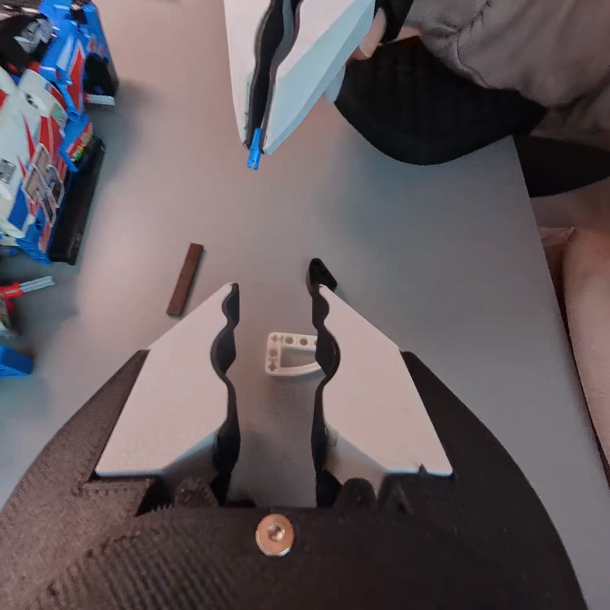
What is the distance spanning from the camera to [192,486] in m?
0.057

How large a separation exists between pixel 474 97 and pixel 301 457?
0.985ft

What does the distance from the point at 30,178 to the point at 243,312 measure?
128 mm

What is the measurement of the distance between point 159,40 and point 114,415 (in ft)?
1.116

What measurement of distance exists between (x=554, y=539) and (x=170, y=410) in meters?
0.077

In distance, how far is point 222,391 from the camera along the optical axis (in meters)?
0.078

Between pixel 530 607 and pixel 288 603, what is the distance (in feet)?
0.115

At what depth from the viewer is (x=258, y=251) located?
0.199 metres

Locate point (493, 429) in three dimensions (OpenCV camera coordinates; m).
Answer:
(0.098, 0.067, 0.176)

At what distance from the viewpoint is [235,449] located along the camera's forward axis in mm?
76

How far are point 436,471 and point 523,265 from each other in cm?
21.4

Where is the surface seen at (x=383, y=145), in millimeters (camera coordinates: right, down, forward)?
(57, -122, 255)

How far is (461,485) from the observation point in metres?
0.063

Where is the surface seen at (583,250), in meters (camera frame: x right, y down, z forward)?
(0.186, -0.036, 0.237)

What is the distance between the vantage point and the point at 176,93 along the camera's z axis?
250 mm

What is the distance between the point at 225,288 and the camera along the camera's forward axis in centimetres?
12.4

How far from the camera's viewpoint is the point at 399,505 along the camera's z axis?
0.061 meters

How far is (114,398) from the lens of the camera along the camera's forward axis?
0.073 metres
